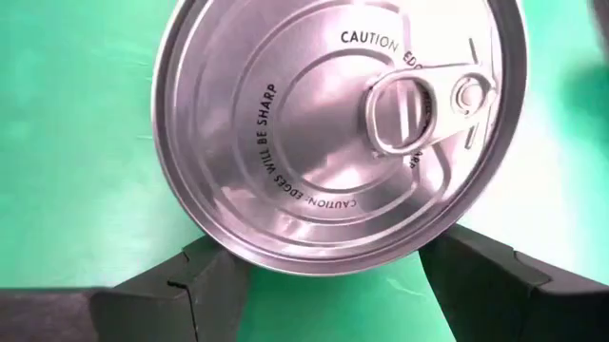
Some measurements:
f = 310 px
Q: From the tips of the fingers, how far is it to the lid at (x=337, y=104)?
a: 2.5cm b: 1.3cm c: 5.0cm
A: c
